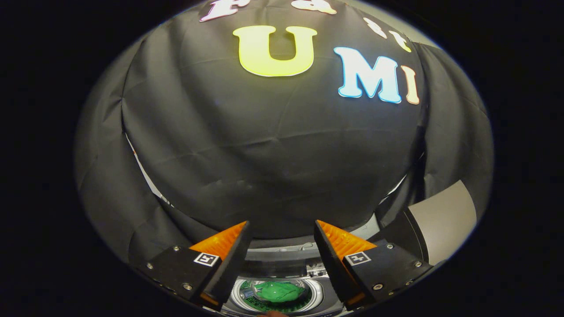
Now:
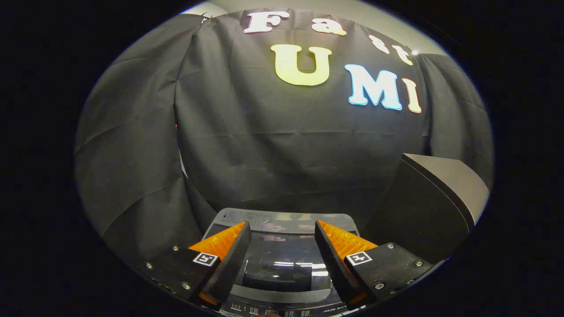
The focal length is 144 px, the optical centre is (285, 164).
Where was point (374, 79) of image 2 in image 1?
[371, 66]
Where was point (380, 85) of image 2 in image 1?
[378, 73]
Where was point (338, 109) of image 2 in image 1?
[325, 104]
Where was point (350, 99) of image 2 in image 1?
[341, 91]
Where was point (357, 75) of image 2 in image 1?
[349, 61]
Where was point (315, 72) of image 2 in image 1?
[294, 58]
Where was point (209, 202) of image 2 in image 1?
[195, 219]
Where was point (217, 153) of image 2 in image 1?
[185, 175]
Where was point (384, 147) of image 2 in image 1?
[378, 145]
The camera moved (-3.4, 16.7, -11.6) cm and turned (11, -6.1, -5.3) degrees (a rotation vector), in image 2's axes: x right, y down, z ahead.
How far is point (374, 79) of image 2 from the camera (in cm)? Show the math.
In image 1: (371, 66)
Lens distortion: too large to triangulate
Estimated depth ≈ 55.8 cm
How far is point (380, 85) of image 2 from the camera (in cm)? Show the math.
In image 1: (378, 73)
Lens distortion: too large to triangulate
Estimated depth ≈ 56.4 cm
